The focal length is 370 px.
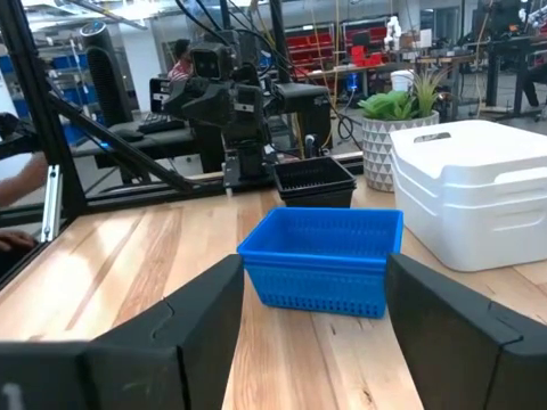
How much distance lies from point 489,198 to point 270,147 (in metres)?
0.475

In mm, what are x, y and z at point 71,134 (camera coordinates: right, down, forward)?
(-425, -148, 791)

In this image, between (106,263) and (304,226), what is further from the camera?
(106,263)

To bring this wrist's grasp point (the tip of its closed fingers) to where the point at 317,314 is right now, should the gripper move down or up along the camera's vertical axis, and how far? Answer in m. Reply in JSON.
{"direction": "down", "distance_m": 0.085}

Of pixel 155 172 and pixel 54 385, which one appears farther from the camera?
pixel 155 172

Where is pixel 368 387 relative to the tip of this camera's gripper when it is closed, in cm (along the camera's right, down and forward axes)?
(5.6, 11.5, 15.9)

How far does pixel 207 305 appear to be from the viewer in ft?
0.240

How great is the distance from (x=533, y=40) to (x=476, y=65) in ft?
1.830

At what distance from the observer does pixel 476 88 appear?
3.617 m

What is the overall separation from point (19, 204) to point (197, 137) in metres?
0.562

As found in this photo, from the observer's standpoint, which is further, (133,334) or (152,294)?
(152,294)

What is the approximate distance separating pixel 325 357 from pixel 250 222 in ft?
1.211

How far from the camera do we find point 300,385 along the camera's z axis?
27.7 cm

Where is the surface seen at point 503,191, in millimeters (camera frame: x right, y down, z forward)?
(237, -14, 373)

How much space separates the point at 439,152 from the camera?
0.552 meters

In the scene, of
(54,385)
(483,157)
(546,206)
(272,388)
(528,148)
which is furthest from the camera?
(483,157)

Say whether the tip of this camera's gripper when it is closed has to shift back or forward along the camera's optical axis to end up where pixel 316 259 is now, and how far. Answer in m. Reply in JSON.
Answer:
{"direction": "forward", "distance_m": 0.244}

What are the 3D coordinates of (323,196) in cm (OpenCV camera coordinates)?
(7.6, -1.3, 56.5)

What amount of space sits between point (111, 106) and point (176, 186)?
49.10 inches

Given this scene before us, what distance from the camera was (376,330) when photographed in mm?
321

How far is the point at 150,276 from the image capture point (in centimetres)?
52.0

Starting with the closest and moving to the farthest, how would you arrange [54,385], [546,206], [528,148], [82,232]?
[54,385] → [546,206] → [528,148] → [82,232]

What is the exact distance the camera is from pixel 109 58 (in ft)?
5.997

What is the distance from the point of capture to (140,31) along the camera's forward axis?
115.42 inches

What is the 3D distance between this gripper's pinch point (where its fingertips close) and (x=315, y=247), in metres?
0.375

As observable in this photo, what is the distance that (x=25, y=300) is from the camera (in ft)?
1.659

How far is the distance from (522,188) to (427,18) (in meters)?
3.818
